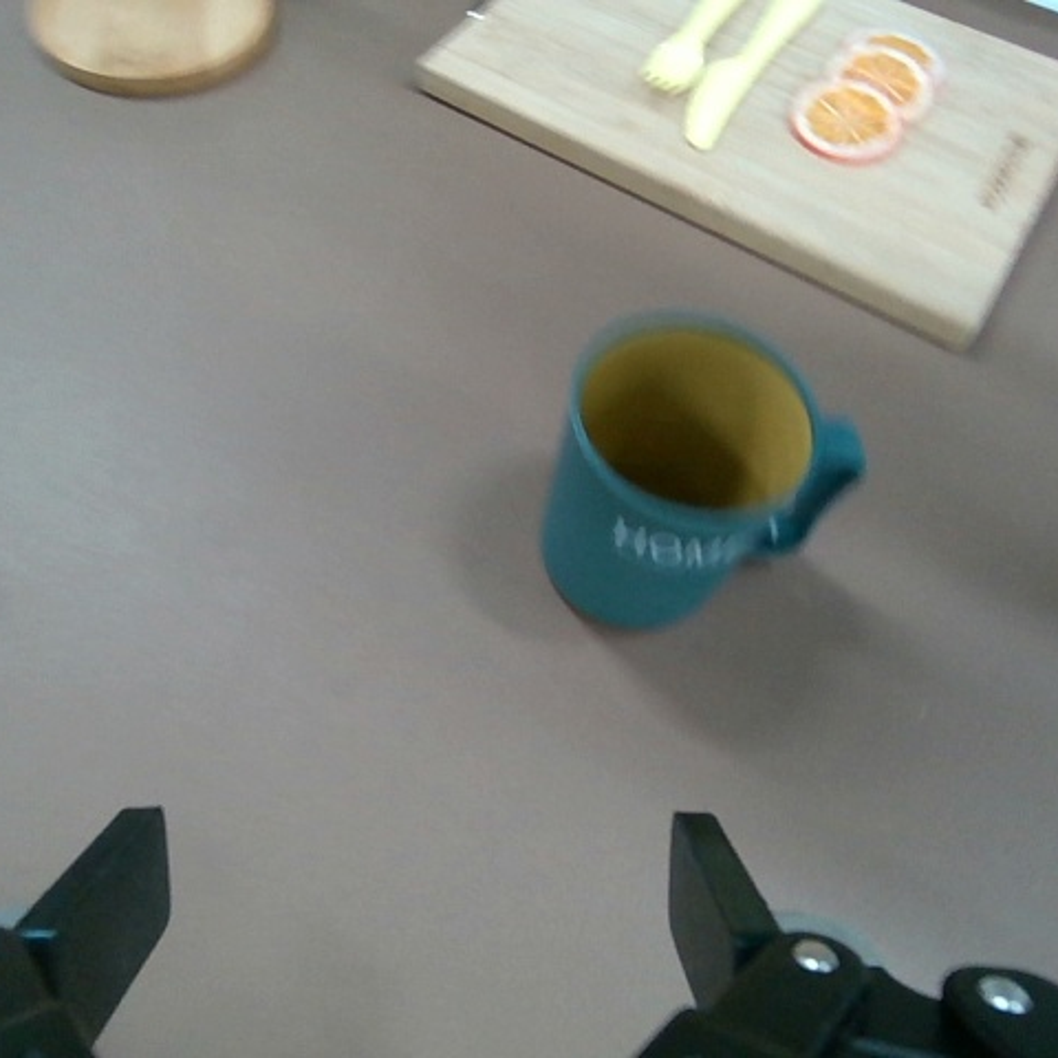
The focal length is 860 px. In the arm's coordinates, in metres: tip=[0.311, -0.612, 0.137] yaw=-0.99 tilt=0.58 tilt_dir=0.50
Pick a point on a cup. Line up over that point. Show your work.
Cup: at (684, 474)
Spot straight below the gripper: (423, 918)
Gap right in the image ~ 0.104 m
Gap up in the image ~ 0.162 m
Image right, in the arm's axes = (cos(yaw), sin(yaw)) = (cos(-0.99), sin(-0.99)) = (0.549, -0.836)
Image up, in the arm's axes = (-sin(yaw), cos(yaw)) = (0.836, 0.549)
Move = gap right * image right + gap up * image up = 0.104 * (0.549, -0.836) + 0.162 * (0.836, 0.549) = (0.193, 0.002) m
New position = tip + move = (0.311, -0.612) + (0.193, 0.002) = (0.504, -0.610) m
Distance to move = sqrt(0.193**2 + 0.002**2) = 0.193 m
Lined up to begin with (within 0.02 m)? 0.193 >= 0.02, so no
